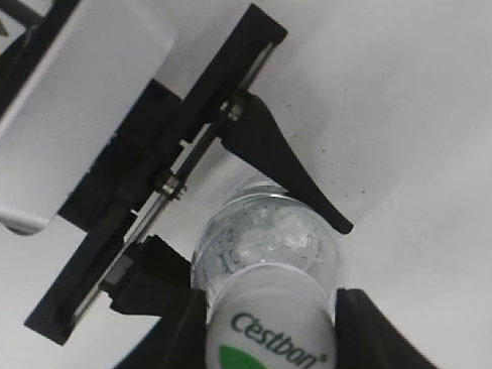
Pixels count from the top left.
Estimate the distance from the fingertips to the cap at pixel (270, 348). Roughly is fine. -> approx. 1 cm
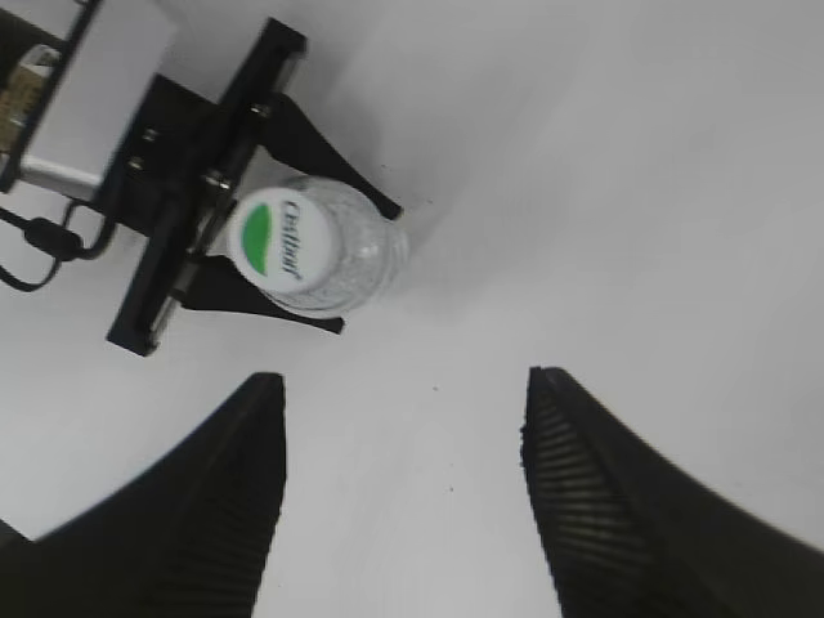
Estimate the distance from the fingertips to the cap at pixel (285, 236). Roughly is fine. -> approx. 8 cm
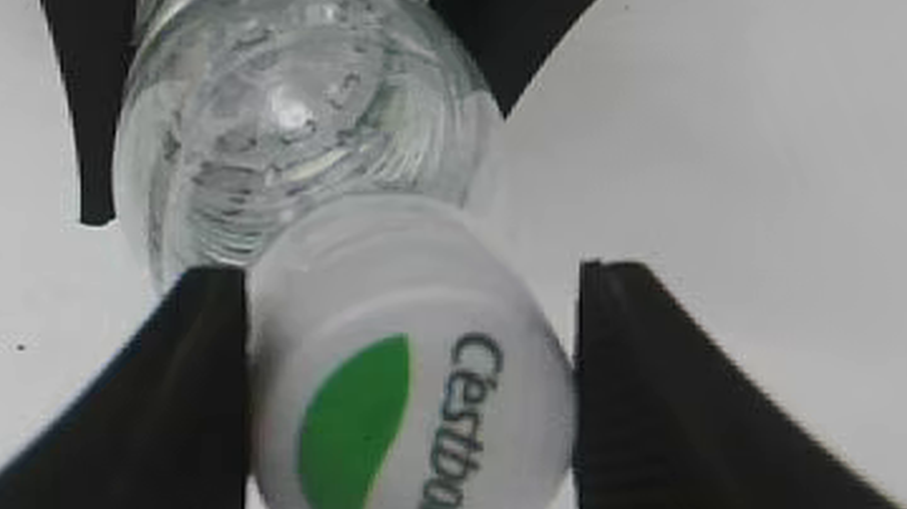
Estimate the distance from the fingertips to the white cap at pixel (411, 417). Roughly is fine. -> approx. 1 cm
